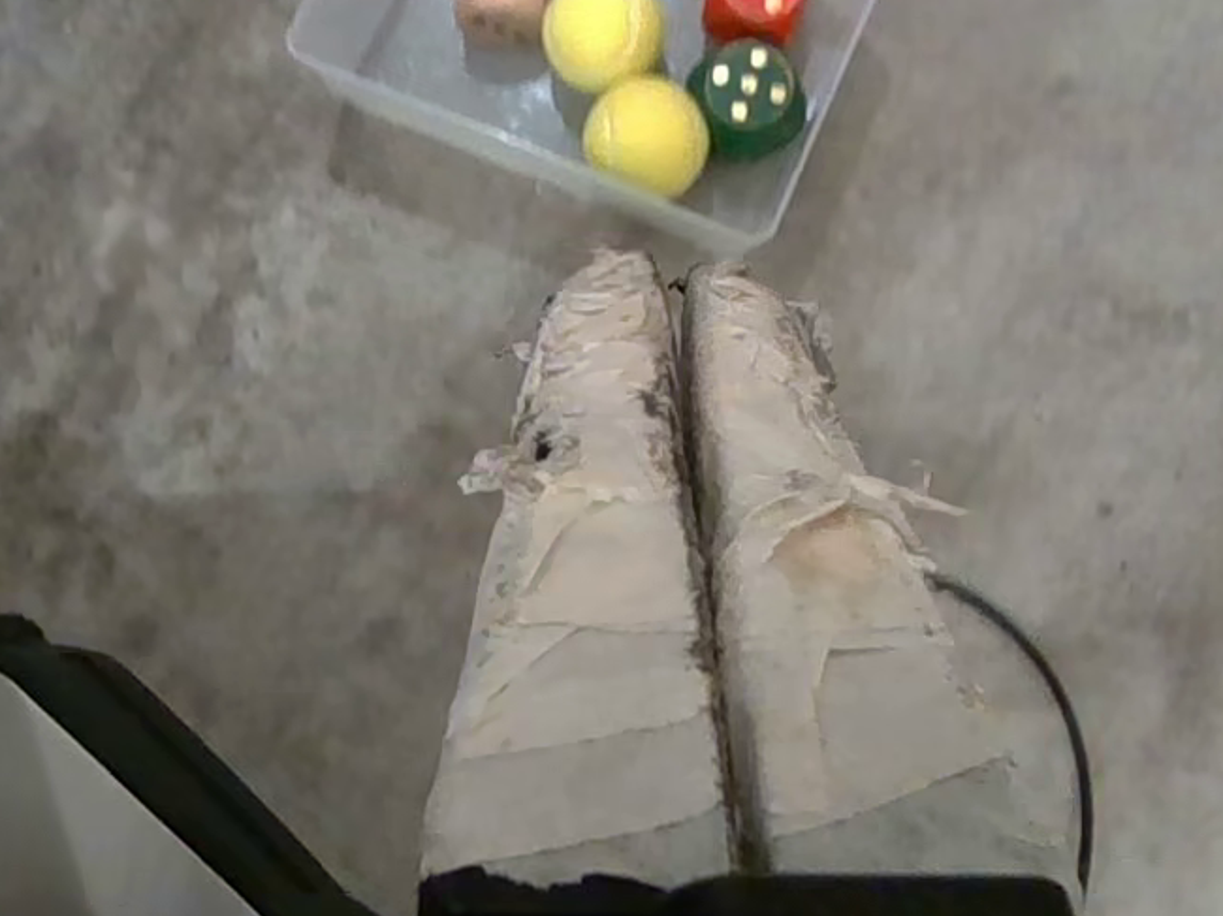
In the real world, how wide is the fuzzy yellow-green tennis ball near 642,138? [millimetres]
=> about 63 mm
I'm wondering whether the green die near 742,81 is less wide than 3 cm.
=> no
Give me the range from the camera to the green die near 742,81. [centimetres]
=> about 60.5 cm
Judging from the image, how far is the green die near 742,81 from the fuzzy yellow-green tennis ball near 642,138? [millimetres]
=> about 59 mm
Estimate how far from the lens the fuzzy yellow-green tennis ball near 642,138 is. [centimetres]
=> about 60.0 cm
